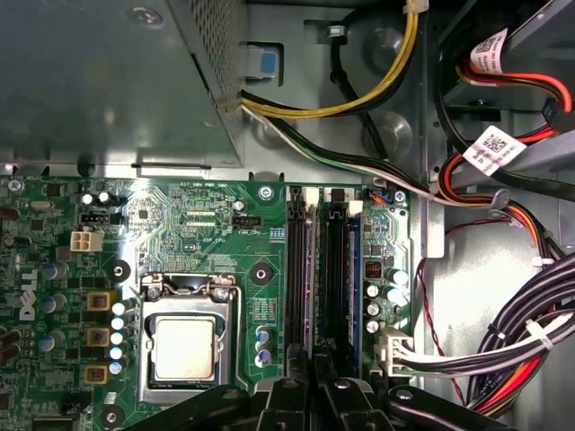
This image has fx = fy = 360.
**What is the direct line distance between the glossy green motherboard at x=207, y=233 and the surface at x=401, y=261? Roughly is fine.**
10 centimeters

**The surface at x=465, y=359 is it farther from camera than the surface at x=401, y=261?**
no

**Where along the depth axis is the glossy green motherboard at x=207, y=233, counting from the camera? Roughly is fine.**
19 centimeters

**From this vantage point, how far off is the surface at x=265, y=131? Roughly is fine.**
20 centimeters

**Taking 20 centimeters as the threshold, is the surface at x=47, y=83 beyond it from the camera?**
no

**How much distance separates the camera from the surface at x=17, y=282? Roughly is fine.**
19 centimeters

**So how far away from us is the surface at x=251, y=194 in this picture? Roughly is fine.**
19 centimeters

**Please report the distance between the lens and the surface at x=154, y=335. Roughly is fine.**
18 centimeters

